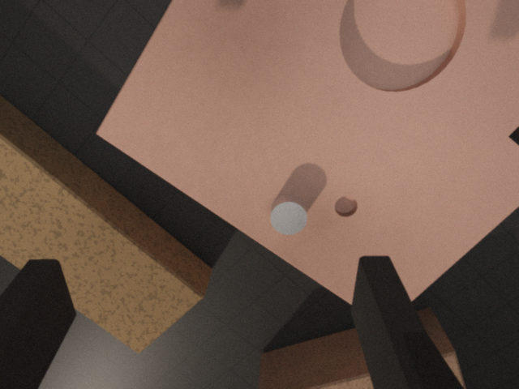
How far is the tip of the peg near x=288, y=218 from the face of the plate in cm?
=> 0.7 centimeters
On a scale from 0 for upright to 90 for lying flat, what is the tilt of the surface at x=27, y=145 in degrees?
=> 0°
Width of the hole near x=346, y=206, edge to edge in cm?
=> 0.8 centimeters
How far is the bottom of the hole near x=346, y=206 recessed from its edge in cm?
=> 0.3 centimeters
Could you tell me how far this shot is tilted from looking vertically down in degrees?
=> 22°
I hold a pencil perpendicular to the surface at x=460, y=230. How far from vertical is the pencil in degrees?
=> 0°
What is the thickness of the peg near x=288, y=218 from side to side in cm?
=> 1.2 centimeters
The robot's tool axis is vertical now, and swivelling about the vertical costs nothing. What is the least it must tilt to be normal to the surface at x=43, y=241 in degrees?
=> 0°
